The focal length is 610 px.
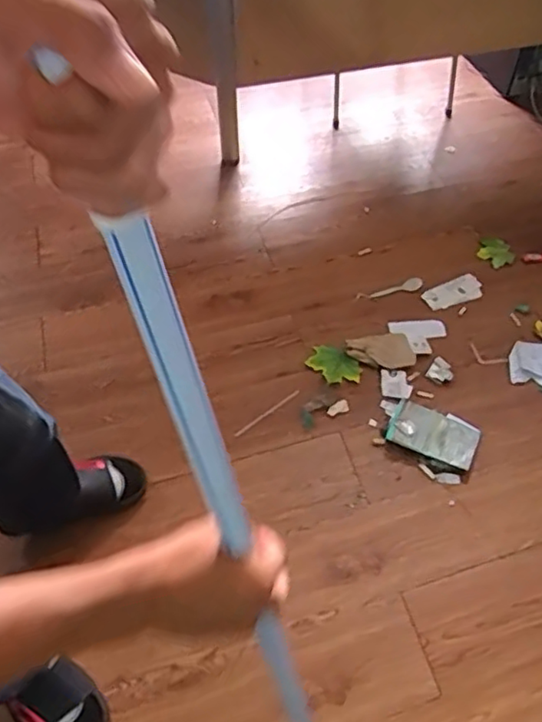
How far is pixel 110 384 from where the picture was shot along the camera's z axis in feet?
4.77

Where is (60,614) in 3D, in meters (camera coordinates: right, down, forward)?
(-0.122, 0.145, 0.381)

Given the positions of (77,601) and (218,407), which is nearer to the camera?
(77,601)

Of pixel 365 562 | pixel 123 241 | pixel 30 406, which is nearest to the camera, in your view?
pixel 123 241

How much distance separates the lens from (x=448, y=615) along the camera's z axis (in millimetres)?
1167

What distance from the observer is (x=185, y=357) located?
13.10 inches

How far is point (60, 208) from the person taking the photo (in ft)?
6.21

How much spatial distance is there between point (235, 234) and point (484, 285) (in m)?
0.71

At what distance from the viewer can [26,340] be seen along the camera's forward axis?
1543mm

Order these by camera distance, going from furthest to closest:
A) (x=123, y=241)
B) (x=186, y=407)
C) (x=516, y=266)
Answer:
(x=516, y=266) > (x=186, y=407) > (x=123, y=241)

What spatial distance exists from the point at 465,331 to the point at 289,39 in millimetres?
954

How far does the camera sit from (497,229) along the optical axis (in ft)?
5.58

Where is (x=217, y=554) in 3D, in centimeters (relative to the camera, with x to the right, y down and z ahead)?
(-3.8, 13.5, 46.0)

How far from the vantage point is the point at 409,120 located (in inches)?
81.79

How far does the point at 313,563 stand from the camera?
4.035ft

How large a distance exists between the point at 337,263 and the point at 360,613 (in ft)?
2.90

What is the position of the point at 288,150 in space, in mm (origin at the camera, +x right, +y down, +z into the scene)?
(58, -709, 1964)

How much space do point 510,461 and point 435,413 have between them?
0.586 ft

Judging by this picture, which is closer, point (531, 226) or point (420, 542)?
point (420, 542)

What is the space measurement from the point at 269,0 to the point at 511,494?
143.0 cm

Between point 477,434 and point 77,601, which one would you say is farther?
point 477,434

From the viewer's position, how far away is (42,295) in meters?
1.62

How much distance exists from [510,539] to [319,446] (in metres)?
0.42
